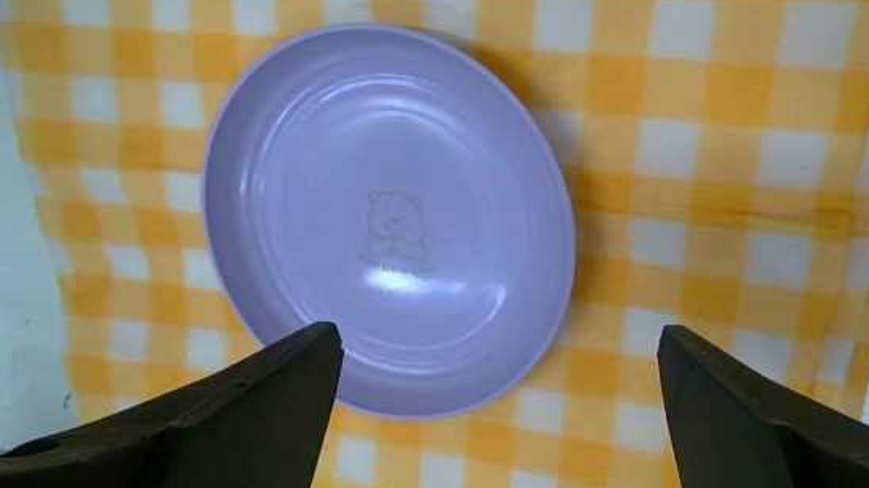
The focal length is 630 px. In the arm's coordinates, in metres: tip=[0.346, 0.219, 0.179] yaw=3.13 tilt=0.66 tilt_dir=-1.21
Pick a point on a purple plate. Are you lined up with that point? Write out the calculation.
Purple plate: pixel (386, 192)
Going straight down, the gripper lands at: (602, 217)
Error right in the picture ≈ -0.111 m
Error up in the picture ≈ 0.008 m
Picture right, in the arm's axes = (cos(yaw), sin(yaw)) = (cos(3.13), sin(3.13)) = (-1.000, 0.012)
Picture up, in the arm's axes = (-sin(yaw), cos(yaw)) = (-0.012, -1.000)
Move = error right · picture right + error up · picture up = -0.111 · (-1.000, 0.012) + 0.008 · (-0.012, -1.000) = (0.111, -0.009) m
New position = tip + move = (0.346, 0.219) + (0.111, -0.009) = (0.457, 0.210) m
Distance to move = √(0.111² + (-0.009)²) = 0.111 m
Lined up (within 0.02 m)? 0.111 ≥ 0.02, so no
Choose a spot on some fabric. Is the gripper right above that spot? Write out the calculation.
Fabric: pixel (703, 40)
Going straight down, the gripper lands at: (602, 217)
Error right in the picture ≈ 0.040 m
Error up in the picture ≈ 0.078 m
Picture right, in the arm's axes = (cos(yaw), sin(yaw)) = (cos(3.13), sin(3.13)) = (-1.000, 0.012)
Picture up, in the arm's axes = (-sin(yaw), cos(yaw)) = (-0.012, -1.000)
Move = error right · picture right + error up · picture up = 0.040 · (-1.000, 0.012) + 0.078 · (-0.012, -1.000) = (-0.041, -0.078) m
New position = tip + move = (0.346, 0.219) + (-0.041, -0.078) = (0.305, 0.141) m
Distance to move = √((-0.041)² + (-0.078)²) = 0.088 m
Lined up (within 0.02 m)? 0.088 ≥ 0.02, so no
